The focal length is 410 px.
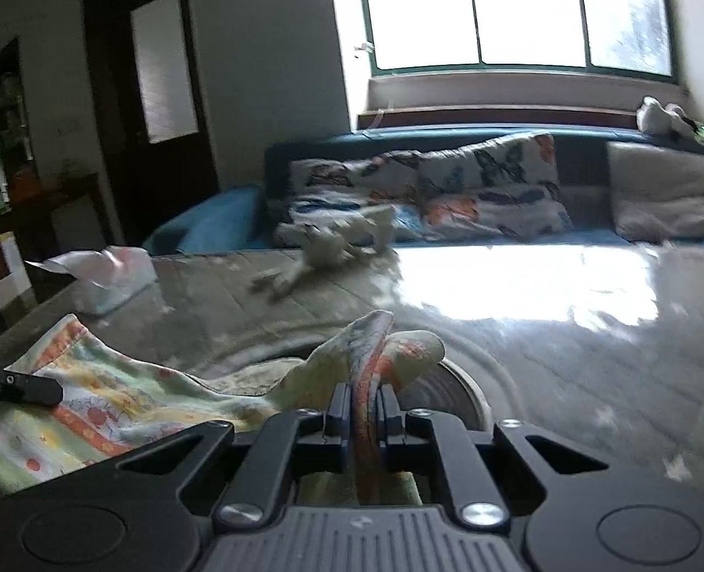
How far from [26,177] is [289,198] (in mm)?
1832

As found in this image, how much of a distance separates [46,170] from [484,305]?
10.491 feet

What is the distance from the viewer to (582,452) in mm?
71

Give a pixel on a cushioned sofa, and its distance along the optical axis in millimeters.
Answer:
[472, 187], 1575 millimeters

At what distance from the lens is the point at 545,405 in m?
0.27

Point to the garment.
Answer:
[101,398]

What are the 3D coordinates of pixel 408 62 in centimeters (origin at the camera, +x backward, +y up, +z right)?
(-229.2, 139.5, 34.8)

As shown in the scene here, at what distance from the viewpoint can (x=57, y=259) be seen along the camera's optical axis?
474mm

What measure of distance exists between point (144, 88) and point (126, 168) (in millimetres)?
554

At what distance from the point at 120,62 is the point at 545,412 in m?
2.95

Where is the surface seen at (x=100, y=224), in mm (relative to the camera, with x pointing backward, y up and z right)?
(-2419, 425, -1720)

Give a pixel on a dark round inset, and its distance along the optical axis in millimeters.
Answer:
(450,392), 304 millimeters

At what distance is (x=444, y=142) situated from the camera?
65.41 inches

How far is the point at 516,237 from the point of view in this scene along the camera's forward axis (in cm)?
143.4

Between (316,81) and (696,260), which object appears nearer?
(696,260)

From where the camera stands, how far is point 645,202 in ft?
4.49

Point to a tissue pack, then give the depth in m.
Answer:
[112,276], 0.523 m

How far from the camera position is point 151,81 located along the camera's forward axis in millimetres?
2234

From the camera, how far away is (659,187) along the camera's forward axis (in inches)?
52.65

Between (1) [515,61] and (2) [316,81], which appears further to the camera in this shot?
(1) [515,61]

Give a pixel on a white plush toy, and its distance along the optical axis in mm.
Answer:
(339, 243), 541 mm

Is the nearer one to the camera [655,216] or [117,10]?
[655,216]
